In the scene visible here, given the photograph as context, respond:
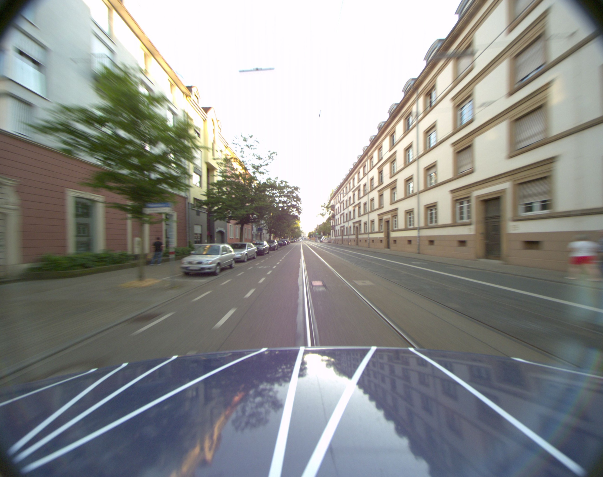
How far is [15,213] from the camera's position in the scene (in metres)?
7.75

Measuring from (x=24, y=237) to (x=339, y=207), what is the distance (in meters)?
56.0

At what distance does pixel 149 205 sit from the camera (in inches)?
296

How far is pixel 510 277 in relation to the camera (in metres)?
8.68

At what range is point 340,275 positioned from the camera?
9.33 metres

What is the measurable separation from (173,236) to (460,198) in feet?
70.9

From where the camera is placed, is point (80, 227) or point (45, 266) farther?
point (80, 227)

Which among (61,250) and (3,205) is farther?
(61,250)

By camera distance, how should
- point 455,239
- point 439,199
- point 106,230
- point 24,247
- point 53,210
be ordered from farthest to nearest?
point 439,199 > point 455,239 > point 106,230 > point 53,210 > point 24,247

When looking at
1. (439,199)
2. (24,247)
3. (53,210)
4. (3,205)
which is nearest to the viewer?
(3,205)

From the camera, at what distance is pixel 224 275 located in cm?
1058

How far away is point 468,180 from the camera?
13.5 metres

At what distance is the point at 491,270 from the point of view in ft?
32.8

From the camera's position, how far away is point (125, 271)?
10972 millimetres

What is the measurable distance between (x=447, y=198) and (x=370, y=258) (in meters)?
6.99

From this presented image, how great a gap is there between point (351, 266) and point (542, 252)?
8413 mm

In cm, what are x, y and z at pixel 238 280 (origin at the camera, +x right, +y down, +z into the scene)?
(-281, 171, 927)

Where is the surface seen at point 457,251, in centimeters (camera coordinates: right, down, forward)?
(1056, 71, 1443)

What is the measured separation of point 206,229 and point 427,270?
842 inches

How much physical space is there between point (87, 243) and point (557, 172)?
23.9m

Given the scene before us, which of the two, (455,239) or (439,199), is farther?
(439,199)

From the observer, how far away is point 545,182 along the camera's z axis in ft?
30.8

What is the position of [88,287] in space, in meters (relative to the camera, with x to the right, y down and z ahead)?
(-7.60, 1.67, 7.53)
